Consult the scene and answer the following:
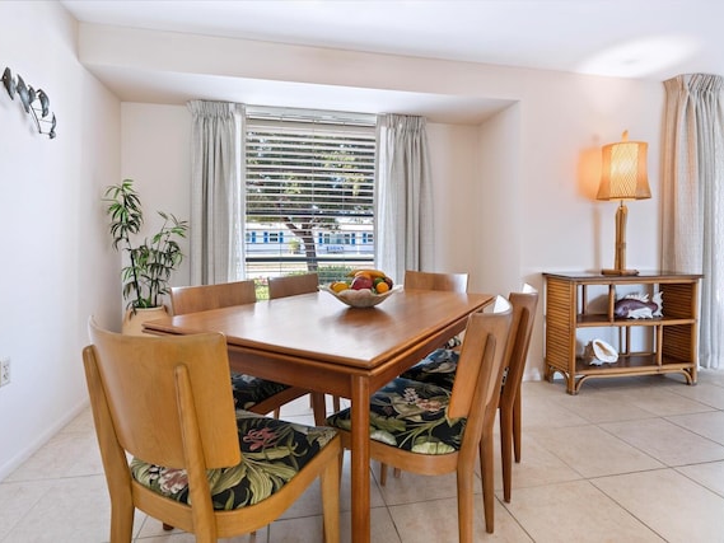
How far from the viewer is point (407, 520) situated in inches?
63.8

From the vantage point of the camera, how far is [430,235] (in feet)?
12.3

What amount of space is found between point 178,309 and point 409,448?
3.56ft

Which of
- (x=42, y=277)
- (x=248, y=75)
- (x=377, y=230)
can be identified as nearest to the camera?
(x=42, y=277)

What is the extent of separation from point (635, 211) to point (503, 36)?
1787 millimetres

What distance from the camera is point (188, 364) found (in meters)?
0.86

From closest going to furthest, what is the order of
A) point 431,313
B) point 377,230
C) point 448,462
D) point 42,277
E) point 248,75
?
point 448,462 < point 431,313 < point 42,277 < point 248,75 < point 377,230

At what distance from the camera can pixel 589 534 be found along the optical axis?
152 cm

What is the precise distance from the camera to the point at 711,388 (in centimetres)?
311

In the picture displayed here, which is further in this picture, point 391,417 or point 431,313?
point 431,313

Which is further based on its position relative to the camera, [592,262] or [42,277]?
[592,262]

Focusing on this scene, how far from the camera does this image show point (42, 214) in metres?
2.28

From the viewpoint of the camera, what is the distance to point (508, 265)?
3472 millimetres

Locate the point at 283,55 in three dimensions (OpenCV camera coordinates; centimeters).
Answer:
(-53, -146, 295)

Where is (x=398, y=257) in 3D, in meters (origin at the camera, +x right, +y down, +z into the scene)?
(0.32, -0.12, 3.70)

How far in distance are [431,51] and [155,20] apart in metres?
1.77

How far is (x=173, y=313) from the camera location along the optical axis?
1774 millimetres

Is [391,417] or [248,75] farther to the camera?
[248,75]

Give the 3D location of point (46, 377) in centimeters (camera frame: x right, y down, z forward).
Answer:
(-167, 56, 235)

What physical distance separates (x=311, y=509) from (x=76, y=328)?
6.22 ft

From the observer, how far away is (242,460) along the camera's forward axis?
43.6 inches

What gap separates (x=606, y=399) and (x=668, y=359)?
894mm

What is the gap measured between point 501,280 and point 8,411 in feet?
10.5
